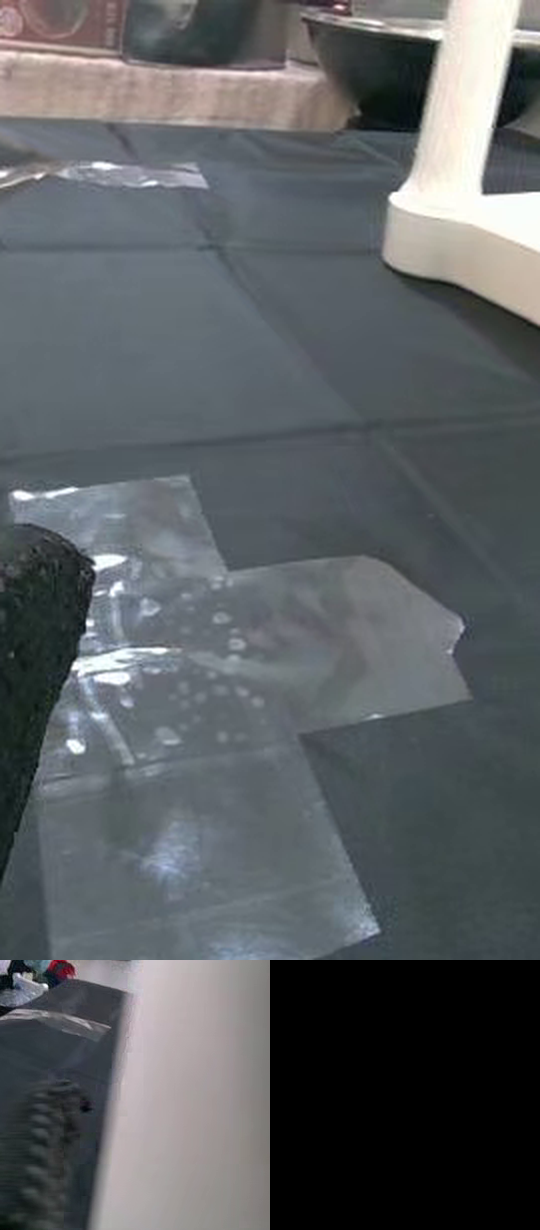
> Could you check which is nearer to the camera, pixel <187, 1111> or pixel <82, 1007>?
pixel <187, 1111>
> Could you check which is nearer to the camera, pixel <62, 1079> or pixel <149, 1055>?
pixel <149, 1055>
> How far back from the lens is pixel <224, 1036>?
about 66 mm
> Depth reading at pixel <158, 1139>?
about 81 mm
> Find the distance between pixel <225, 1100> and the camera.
about 69 mm
